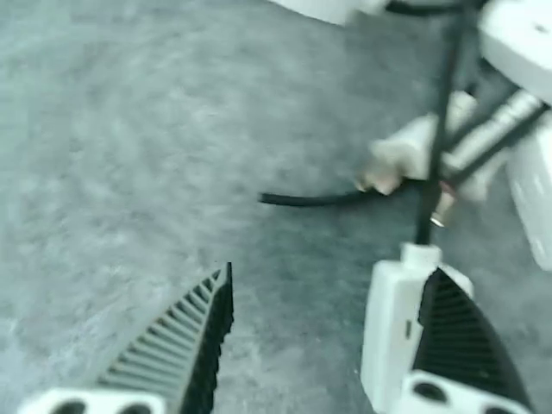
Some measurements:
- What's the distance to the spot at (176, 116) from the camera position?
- 5.3 inches.
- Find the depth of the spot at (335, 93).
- 5.4 inches.
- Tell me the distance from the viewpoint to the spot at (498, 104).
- 5.5 inches.
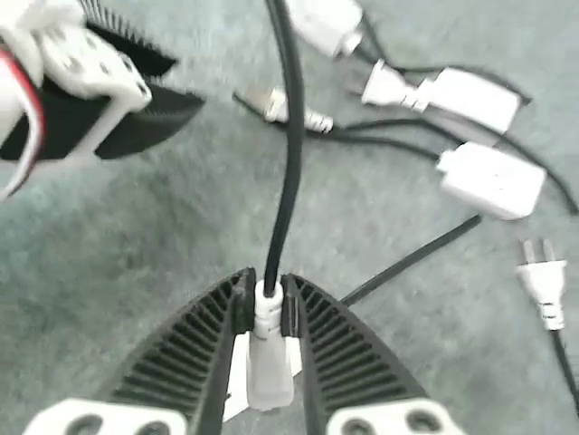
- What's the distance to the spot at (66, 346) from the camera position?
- 7.7 inches.
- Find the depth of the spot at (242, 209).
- 9.4 inches.
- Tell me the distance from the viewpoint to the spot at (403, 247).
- 10.0 inches.
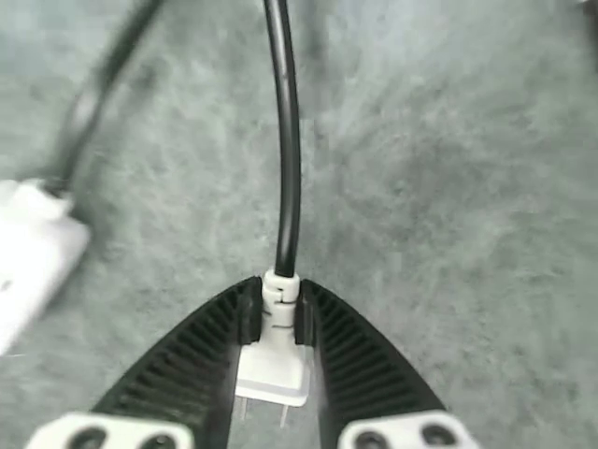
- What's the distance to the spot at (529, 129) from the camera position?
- 5.5 inches.
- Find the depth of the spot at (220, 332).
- 4.1 inches.
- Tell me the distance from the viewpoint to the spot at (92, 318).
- 6.0 inches.
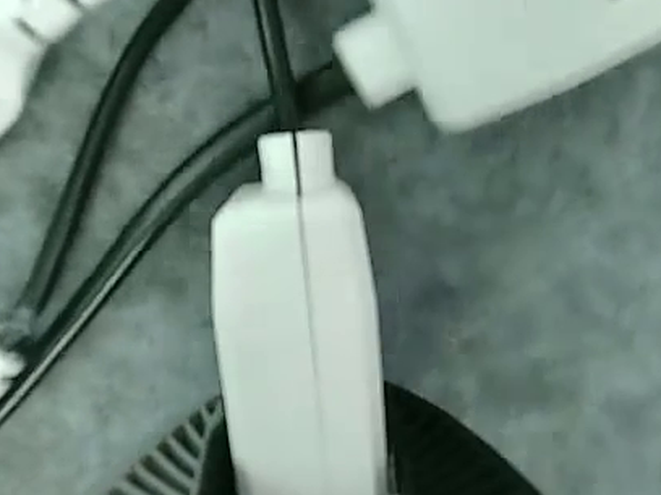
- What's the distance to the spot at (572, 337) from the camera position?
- 4.6 inches.
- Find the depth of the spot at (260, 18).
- 3.8 inches.
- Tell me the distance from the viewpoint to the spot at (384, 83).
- 3.6 inches.
